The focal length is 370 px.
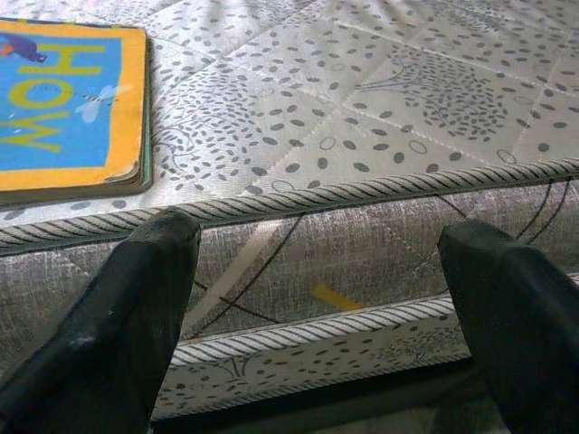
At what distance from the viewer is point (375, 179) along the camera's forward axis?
18.9 cm

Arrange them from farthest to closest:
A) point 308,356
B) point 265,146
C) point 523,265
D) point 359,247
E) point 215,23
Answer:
point 215,23 > point 308,356 > point 265,146 > point 359,247 > point 523,265

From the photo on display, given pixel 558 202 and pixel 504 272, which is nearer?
pixel 504 272

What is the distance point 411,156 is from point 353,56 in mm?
112

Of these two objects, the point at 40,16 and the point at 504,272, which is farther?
the point at 40,16

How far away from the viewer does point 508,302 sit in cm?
7.0

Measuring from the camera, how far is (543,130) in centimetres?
22.3

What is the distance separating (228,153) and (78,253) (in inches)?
3.45

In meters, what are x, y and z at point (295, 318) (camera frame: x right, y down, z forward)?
(0.003, 0.056, 0.197)

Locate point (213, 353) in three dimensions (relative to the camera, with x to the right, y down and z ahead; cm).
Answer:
(-4.1, 7.6, 19.9)

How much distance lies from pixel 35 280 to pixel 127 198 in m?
0.052

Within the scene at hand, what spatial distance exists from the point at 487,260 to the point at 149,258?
2.68 inches

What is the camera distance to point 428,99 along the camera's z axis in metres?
0.241

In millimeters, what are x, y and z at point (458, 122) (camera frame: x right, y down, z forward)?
(104, -56, 225)

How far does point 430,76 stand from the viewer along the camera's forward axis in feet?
0.850

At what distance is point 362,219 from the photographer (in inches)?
7.16

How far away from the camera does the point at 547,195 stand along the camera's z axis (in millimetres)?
197

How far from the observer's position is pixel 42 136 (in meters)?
0.202

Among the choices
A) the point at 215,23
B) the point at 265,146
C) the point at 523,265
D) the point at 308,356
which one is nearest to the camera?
the point at 523,265

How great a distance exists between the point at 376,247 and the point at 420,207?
30mm

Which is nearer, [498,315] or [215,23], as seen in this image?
[498,315]

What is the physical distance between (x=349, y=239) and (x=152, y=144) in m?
0.121

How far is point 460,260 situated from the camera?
0.090 metres
